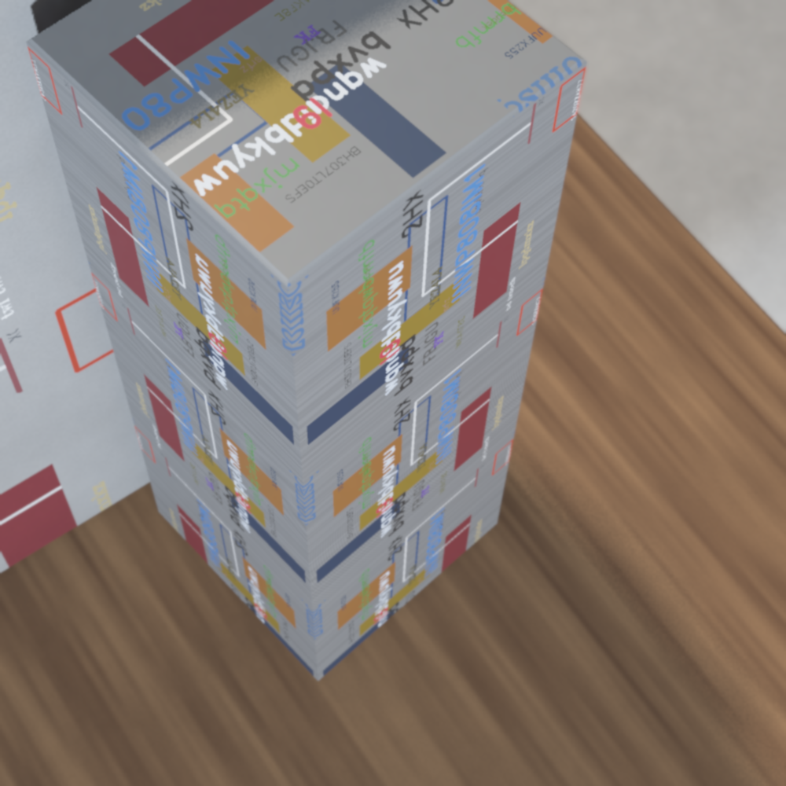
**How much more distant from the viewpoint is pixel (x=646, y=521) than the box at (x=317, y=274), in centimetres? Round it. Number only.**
20

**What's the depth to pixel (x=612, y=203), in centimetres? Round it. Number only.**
51

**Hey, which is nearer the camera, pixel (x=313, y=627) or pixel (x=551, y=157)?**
pixel (x=551, y=157)

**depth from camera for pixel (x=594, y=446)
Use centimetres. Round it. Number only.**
47

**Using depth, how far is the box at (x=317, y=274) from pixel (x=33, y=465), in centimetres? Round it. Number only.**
18

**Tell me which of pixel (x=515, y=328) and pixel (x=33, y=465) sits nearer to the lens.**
pixel (x=515, y=328)

